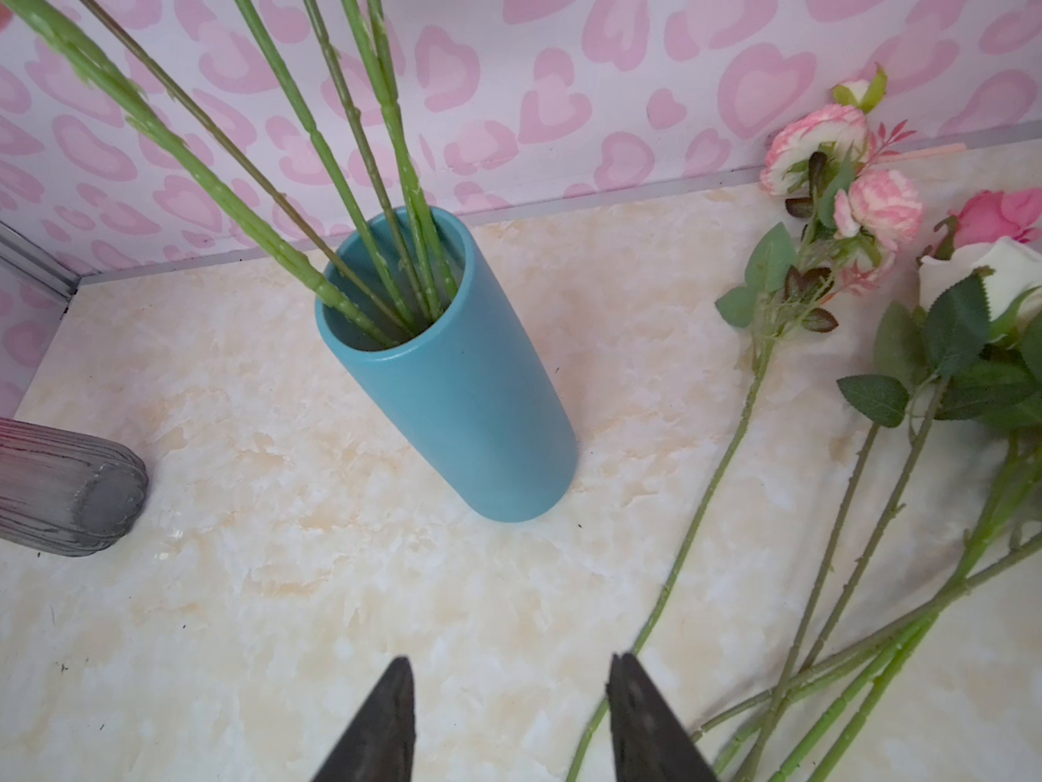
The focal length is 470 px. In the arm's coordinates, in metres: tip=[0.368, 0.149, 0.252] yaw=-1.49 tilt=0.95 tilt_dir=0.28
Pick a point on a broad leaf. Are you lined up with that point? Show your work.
Broad leaf: pixel (956, 330)
Going straight down, the gripper lands at: (600, 667)
Error right in the picture ≈ 0.235 m
Error up in the picture ≈ 0.171 m
Picture right, in the arm's axes = (cos(yaw), sin(yaw)) = (cos(-1.49), sin(-1.49)) = (0.081, -0.997)
Picture up, in the arm's axes = (-sin(yaw), cos(yaw)) = (0.997, 0.081)
Move = error right * picture right + error up * picture up = 0.235 * (0.081, -0.997) + 0.171 * (0.997, 0.081) = (0.190, -0.220) m
Target = tip + move = (0.368, 0.149) + (0.190, -0.220) = (0.558, -0.071) m
Length of the move = sqrt(0.190^2 + (-0.220)^2) = 0.291 m
Lined up (within 0.02 m)? 0.291 >= 0.02, so no
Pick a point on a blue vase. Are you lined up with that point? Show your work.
Blue vase: pixel (463, 390)
Going straight down, the gripper lands at: (600, 667)
Error right in the picture ≈ -0.032 m
Error up in the picture ≈ 0.099 m
Picture right, in the arm's axes = (cos(yaw), sin(yaw)) = (cos(-1.49), sin(-1.49)) = (0.081, -0.997)
Picture up, in the arm's axes = (-sin(yaw), cos(yaw)) = (0.997, 0.081)
Move = error right * picture right + error up * picture up = -0.032 * (0.081, -0.997) + 0.099 * (0.997, 0.081) = (0.096, 0.040) m
Target = tip + move = (0.368, 0.149) + (0.096, 0.040) = (0.464, 0.189) m
Length of the move = sqrt(0.096^2 + 0.040^2) = 0.104 m
Lined up (within 0.02 m)? 0.104 >= 0.02, so no
